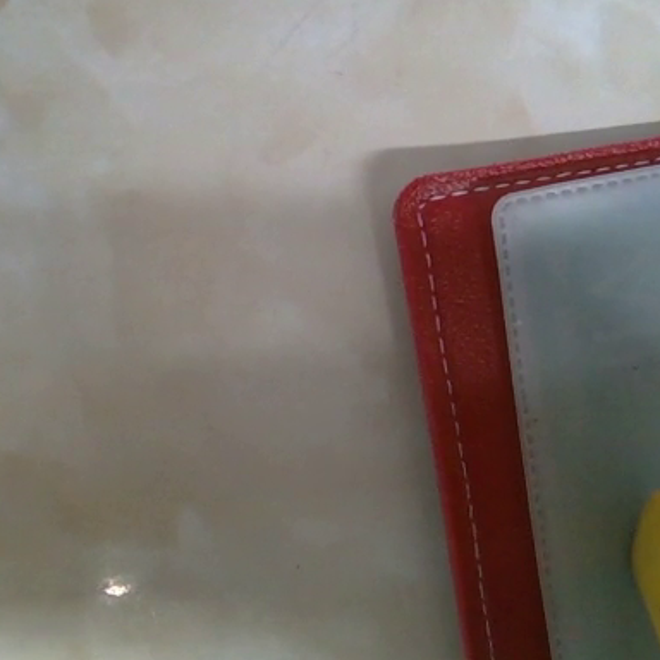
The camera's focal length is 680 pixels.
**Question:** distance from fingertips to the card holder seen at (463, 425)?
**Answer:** 2.7 cm.

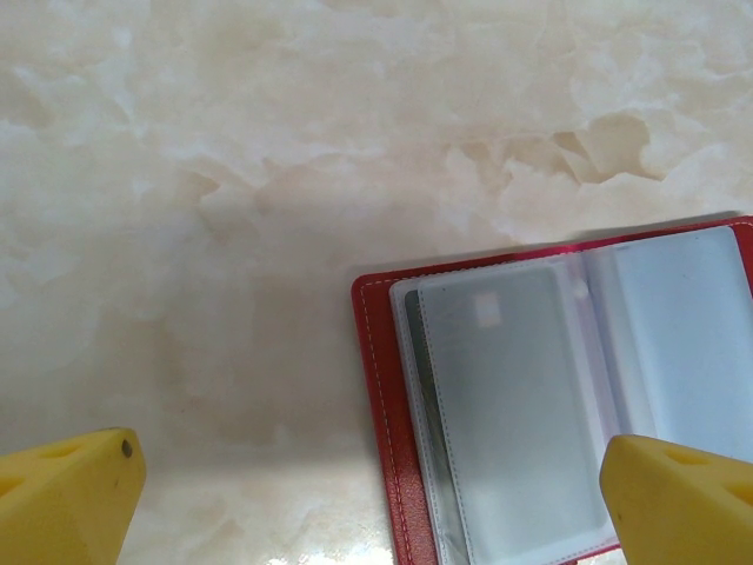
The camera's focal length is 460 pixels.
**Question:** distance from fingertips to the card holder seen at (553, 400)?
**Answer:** 8.3 cm.

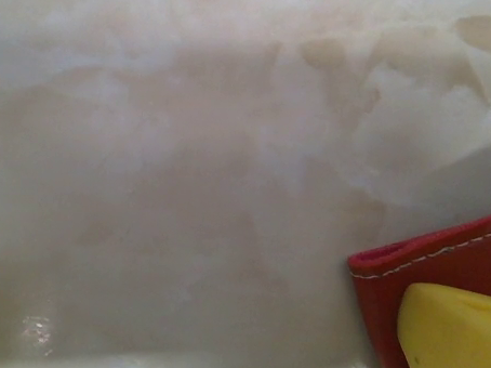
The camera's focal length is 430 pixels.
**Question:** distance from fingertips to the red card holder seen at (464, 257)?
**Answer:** 6.1 cm.

